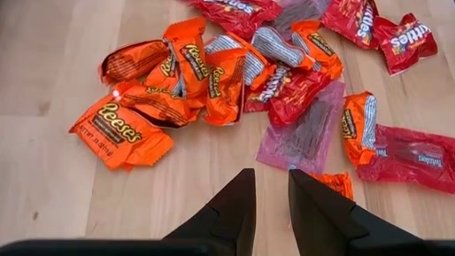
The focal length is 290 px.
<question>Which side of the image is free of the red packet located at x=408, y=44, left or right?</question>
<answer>left</answer>
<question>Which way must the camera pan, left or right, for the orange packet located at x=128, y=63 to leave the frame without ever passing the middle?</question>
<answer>right</answer>
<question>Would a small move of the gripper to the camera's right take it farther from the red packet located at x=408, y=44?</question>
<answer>no</answer>
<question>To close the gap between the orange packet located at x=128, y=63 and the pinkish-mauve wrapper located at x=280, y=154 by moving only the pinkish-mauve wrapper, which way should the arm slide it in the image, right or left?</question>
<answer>left</answer>
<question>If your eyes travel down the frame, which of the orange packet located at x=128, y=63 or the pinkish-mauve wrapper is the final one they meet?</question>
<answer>the pinkish-mauve wrapper</answer>
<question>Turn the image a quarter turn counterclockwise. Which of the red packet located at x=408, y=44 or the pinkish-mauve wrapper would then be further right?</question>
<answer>the pinkish-mauve wrapper</answer>
